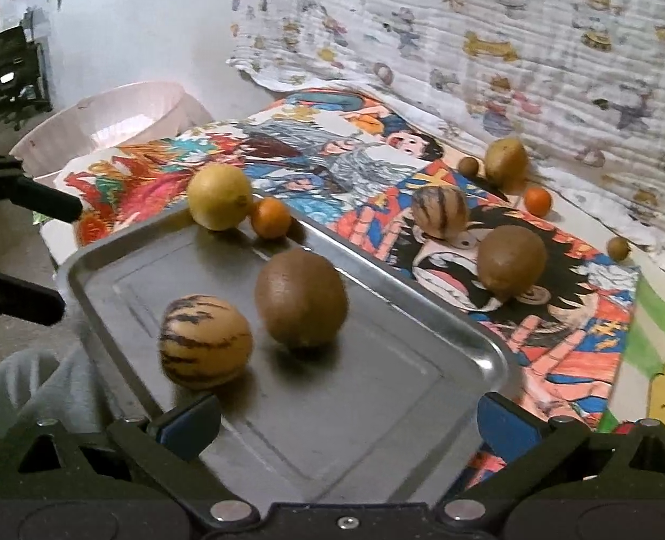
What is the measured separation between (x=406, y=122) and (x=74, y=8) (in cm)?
216.0

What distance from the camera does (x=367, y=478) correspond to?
18.2 centimetres

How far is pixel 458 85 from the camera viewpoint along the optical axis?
464mm

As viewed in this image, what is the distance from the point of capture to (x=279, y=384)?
0.22 metres

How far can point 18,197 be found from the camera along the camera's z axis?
19.8 centimetres

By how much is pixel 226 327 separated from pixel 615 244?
0.39 metres

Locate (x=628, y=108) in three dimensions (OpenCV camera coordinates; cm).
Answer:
(32.4, -18.9, 32.7)

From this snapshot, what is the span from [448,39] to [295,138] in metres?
0.24

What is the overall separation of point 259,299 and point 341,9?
523mm

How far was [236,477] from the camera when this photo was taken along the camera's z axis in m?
0.18

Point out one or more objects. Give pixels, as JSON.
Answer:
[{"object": "grey-clad leg", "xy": [14, 402]}]

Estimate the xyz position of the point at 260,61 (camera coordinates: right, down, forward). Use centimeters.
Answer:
(-14.3, -41.2, 70.4)

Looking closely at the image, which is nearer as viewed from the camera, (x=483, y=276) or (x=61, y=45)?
(x=483, y=276)

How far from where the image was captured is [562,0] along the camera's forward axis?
31.7cm

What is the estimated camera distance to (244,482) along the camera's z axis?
0.577ft

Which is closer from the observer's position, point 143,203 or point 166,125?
point 143,203

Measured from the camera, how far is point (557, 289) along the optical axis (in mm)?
305

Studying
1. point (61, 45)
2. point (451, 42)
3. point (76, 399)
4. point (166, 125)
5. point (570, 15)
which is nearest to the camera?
point (76, 399)
